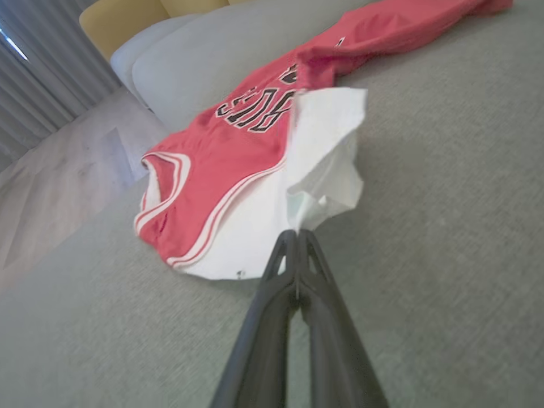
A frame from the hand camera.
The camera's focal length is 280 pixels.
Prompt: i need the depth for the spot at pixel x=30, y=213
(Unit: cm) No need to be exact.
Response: Roughly 165 cm.

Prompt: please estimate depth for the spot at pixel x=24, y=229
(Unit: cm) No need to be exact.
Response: The depth is 151 cm.

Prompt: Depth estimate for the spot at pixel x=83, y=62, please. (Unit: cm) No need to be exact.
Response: I'd estimate 289 cm.

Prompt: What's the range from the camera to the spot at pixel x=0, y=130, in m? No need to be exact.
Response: Approximately 2.79 m.

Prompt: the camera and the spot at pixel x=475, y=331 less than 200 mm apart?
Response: yes

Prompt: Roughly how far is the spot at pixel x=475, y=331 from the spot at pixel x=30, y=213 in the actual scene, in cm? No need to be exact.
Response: 212 cm

